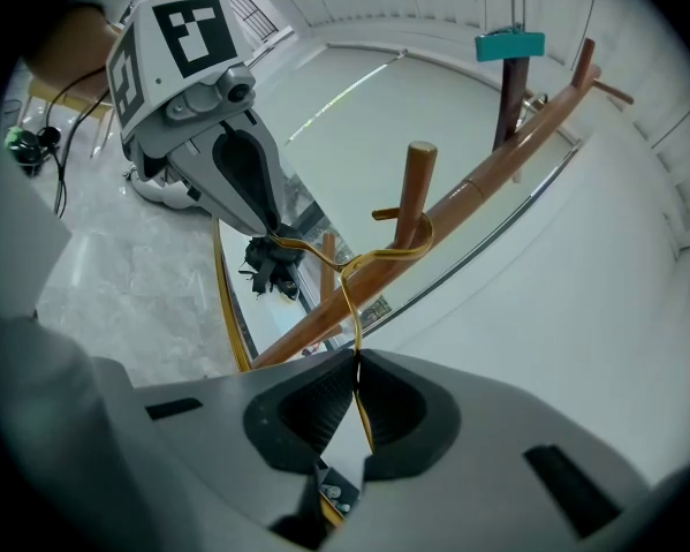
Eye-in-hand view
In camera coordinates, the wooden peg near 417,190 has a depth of 4 inches.
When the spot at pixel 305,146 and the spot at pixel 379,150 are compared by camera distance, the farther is the spot at pixel 305,146.
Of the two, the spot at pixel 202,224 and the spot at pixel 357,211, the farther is the spot at pixel 202,224.
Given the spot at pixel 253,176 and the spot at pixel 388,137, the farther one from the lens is the spot at pixel 388,137.
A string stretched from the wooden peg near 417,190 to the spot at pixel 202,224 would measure 76 inches.
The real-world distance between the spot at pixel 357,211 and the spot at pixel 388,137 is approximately 23 inches.
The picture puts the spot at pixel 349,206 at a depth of 42 inches.
